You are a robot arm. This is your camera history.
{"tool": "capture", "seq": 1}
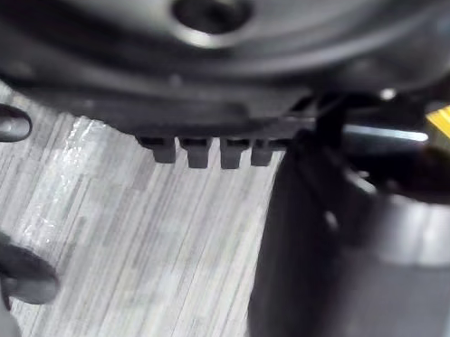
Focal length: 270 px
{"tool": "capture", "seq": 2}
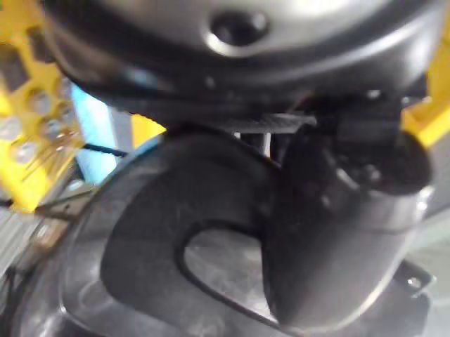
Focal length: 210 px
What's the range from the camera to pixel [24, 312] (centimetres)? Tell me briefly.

The camera is 7.6cm from pixel [24, 312].

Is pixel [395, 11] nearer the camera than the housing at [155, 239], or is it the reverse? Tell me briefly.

The closer one is pixel [395, 11].

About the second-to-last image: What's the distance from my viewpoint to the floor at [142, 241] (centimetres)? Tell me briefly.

I'd say 65.0cm.

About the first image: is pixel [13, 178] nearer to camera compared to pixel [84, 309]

Yes

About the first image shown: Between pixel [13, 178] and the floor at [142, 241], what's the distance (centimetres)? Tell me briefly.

roughly 30.0cm

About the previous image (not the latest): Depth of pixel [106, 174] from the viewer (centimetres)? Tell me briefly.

Approximately 59.8cm.

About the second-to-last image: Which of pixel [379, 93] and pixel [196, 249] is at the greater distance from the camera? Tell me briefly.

That would be pixel [196, 249].

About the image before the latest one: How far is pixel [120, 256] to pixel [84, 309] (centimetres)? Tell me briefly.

Around 14.8cm, point to point.

